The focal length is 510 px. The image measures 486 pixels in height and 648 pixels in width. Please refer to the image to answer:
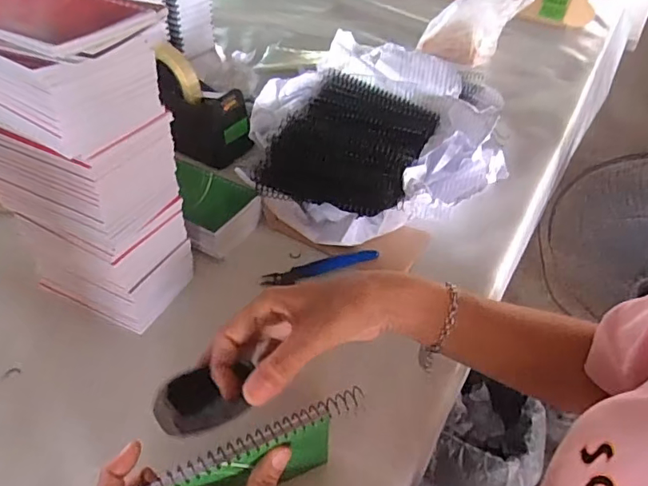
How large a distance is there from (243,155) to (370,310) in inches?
15.37

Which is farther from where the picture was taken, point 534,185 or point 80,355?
point 534,185

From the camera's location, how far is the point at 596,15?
956mm

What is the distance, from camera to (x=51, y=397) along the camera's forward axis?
1.442 feet

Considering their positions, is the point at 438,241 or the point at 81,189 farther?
the point at 438,241

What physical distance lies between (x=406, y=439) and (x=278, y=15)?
855 millimetres

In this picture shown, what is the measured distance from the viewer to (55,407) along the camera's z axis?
1.424 feet

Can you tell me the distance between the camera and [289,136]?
589mm

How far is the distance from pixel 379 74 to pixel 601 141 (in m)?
1.513

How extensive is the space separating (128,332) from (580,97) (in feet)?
2.438

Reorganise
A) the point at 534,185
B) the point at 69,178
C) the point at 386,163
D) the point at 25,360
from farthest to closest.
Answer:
the point at 534,185
the point at 386,163
the point at 25,360
the point at 69,178

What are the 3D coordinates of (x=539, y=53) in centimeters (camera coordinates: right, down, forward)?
(40.1, -35.3, 91.5)

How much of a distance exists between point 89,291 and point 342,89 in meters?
0.381

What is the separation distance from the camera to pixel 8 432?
0.414m

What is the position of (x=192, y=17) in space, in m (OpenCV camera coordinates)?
(-0.222, -0.384, 0.838)

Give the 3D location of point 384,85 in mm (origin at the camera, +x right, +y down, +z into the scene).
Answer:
(80, -207, 653)

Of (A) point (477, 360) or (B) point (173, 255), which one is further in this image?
(B) point (173, 255)

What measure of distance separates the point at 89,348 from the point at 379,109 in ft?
1.364

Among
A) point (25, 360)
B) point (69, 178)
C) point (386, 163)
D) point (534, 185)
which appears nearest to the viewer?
point (69, 178)

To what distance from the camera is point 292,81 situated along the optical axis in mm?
648

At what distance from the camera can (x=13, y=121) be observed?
0.359m

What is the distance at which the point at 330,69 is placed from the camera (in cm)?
65.7

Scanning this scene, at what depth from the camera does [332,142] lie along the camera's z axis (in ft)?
1.936
